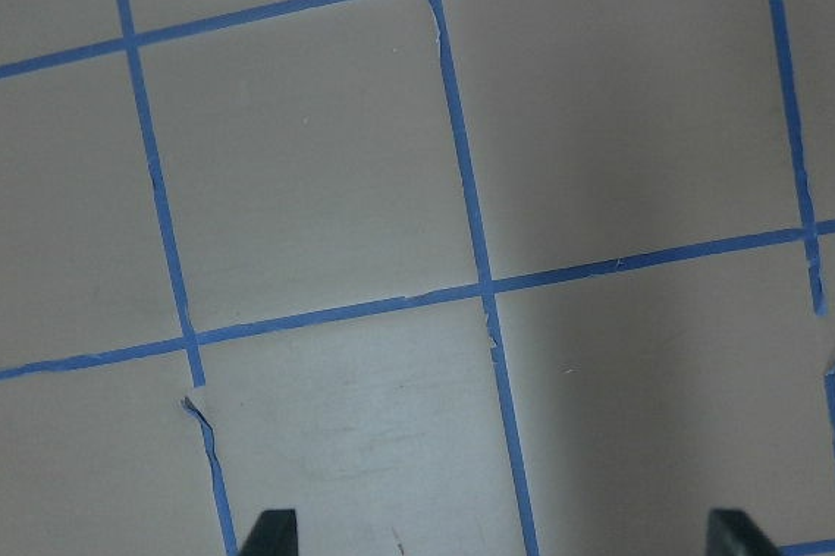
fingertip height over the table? 36.5 cm
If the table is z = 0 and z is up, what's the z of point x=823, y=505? 0.0 cm
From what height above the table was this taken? 52.1 cm
